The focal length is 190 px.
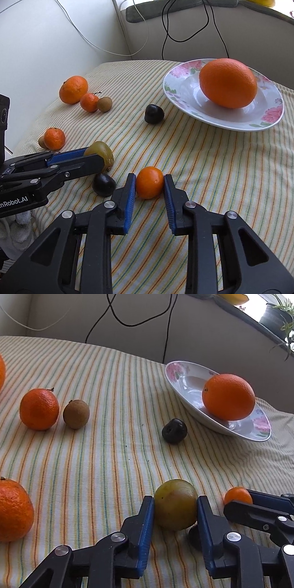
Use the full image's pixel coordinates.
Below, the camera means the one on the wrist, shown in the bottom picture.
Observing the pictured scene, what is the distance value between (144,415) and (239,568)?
6.97 inches

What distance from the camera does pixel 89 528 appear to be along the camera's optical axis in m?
0.106

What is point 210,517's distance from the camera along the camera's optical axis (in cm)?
8.9

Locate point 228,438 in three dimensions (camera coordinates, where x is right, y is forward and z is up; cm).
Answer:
(10.8, 23.5, 0.5)

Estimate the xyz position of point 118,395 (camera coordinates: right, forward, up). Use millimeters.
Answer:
(-35, 219, 54)

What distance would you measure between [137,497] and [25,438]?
0.350ft

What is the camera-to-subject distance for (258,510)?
117mm

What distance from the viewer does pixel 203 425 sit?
9.07 inches

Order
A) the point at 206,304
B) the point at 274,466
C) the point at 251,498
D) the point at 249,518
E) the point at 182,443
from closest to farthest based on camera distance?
the point at 249,518, the point at 251,498, the point at 182,443, the point at 274,466, the point at 206,304

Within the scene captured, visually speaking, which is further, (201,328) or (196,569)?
(201,328)

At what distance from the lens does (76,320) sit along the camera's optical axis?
0.400m

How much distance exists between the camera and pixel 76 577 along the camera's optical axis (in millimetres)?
63

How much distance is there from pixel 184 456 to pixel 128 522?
10.6 centimetres

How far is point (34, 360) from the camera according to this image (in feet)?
0.714

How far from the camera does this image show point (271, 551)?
5.9 cm

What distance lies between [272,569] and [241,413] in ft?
0.684

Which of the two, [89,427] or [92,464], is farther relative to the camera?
[89,427]
